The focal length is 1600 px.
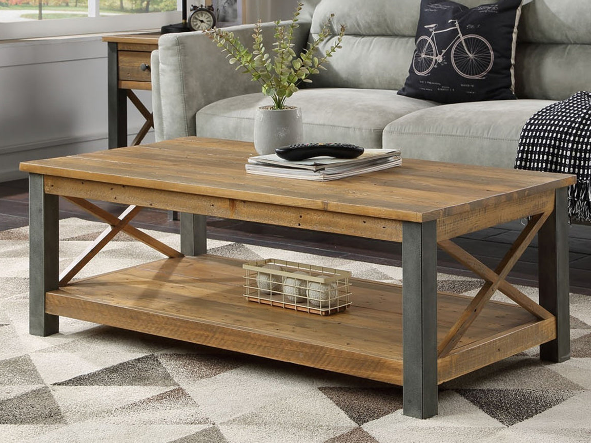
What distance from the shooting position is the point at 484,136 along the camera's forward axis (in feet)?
15.2

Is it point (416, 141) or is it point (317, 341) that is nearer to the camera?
point (317, 341)

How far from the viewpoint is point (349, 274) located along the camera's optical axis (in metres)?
3.57

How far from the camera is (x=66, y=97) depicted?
7385 mm

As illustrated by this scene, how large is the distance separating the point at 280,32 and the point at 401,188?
71 cm

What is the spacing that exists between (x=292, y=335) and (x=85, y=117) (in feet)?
14.8

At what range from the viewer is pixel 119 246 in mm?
5115

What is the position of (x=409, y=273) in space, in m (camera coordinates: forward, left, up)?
(2.89, -0.21, -0.09)

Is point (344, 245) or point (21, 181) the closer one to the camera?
point (344, 245)

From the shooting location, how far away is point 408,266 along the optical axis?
9.47ft

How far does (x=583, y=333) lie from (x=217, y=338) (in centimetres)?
93

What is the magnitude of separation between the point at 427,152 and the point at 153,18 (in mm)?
3794

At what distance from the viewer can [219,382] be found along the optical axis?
10.7 ft

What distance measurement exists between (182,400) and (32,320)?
0.78 meters

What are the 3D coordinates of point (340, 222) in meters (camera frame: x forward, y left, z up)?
(2.99, -0.08, 0.00)

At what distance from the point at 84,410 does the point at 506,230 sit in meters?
2.74

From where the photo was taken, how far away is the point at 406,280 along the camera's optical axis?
291cm

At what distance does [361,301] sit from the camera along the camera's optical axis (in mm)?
3607

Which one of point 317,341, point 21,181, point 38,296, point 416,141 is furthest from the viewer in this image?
point 21,181

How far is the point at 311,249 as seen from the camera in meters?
5.13

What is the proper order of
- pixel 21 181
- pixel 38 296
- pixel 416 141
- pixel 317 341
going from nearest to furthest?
pixel 317 341 < pixel 38 296 < pixel 416 141 < pixel 21 181

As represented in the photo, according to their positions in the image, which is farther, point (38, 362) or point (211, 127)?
point (211, 127)

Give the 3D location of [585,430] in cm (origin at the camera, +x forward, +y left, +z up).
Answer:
(284, -52, -37)
